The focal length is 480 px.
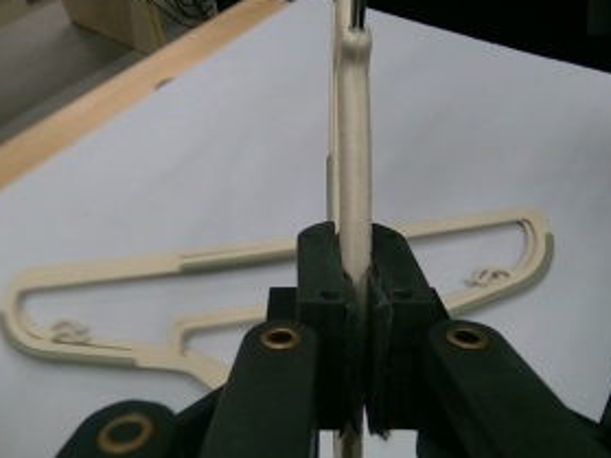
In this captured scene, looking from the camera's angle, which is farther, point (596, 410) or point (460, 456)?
point (596, 410)

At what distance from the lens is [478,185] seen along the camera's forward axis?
1.331 feet

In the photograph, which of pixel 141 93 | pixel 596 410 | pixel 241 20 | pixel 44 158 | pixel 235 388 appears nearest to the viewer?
pixel 235 388

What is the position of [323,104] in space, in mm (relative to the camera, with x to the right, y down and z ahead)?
(18, -130, 493)

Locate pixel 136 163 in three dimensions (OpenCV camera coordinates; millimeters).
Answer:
(-161, -63, 448)

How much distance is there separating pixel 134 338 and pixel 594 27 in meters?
0.320

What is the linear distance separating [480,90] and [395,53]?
4.41 inches

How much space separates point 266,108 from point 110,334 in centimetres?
27.4

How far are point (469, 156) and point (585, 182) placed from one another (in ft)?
0.315

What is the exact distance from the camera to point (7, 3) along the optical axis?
1281mm

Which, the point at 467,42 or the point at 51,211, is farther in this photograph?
the point at 467,42

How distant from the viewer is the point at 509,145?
17.17 inches

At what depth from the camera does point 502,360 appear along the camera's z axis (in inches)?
2.61

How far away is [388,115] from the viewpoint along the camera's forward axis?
47.5 centimetres

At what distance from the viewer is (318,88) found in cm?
51.1

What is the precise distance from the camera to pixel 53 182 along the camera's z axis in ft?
1.433

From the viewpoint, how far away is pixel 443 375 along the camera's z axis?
0.065 meters

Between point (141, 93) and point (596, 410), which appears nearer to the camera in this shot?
point (596, 410)

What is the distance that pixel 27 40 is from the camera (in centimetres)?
186.8

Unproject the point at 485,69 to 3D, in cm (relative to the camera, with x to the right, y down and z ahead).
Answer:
(19.5, -17.4, 51.8)

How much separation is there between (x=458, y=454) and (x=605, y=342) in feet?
0.992

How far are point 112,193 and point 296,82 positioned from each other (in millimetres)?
231

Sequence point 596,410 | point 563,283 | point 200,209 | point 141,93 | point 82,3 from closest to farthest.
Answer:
point 596,410 → point 563,283 → point 200,209 → point 141,93 → point 82,3
